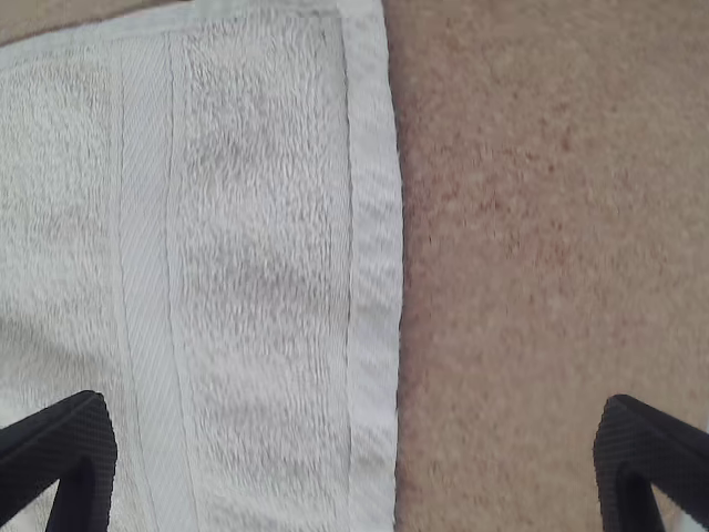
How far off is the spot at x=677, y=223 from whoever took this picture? 6.1 inches
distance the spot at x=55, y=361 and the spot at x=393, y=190 5.1 inches
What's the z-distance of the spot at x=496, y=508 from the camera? 6.9 inches
